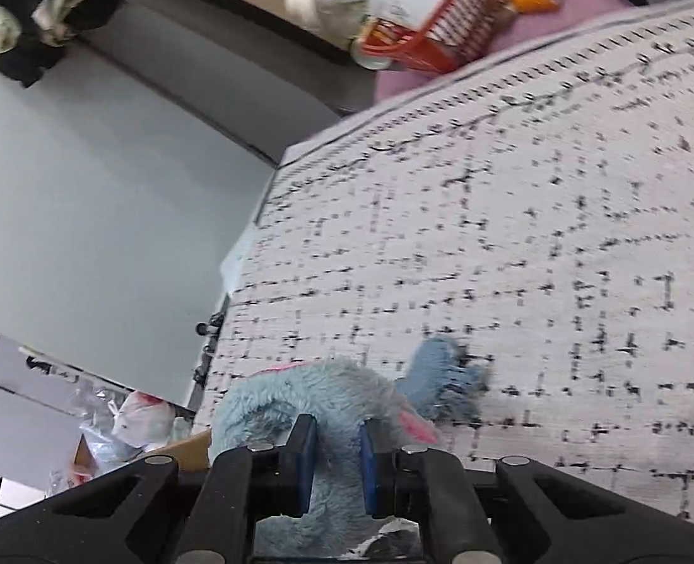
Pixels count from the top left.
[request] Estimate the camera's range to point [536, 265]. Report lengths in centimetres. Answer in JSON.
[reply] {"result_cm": 28.1}
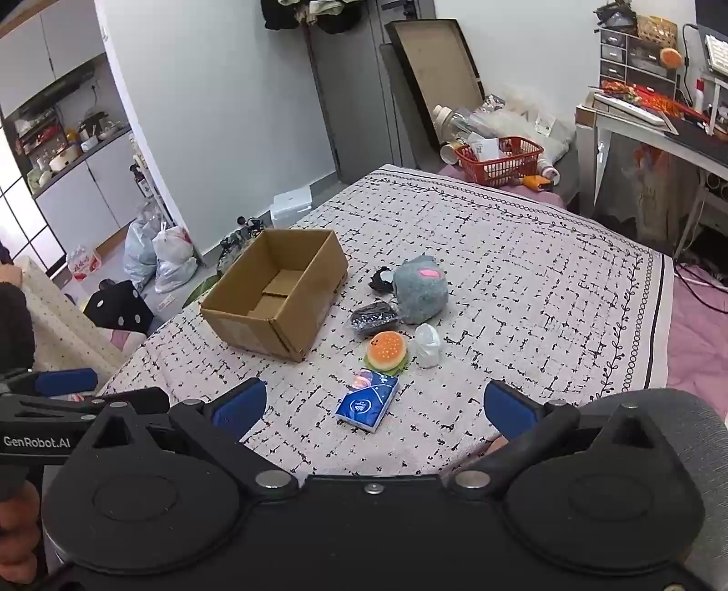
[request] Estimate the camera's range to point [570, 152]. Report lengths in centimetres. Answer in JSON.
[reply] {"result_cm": 86.4}
